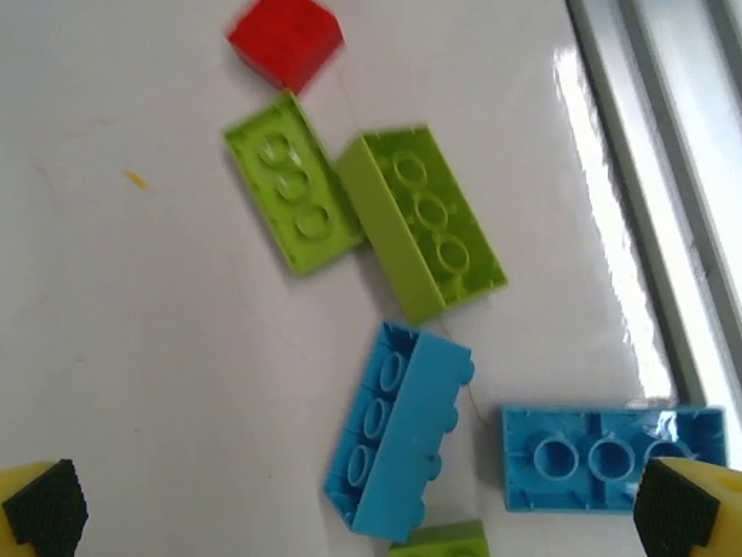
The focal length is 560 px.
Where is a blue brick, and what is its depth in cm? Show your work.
Position in the image: (398, 429)
Edges: (361, 534), (431, 333)
Span in pixels = √((431 - 361)² + (534 - 333)²) = 213 px
Actual span ≈ 6.3 cm
Depth = focal length · actual span / span in pixels = 560 · 6.3 / 213 = 16.6 cm
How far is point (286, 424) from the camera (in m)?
0.209
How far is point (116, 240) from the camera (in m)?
0.231
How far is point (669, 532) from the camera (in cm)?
8.5
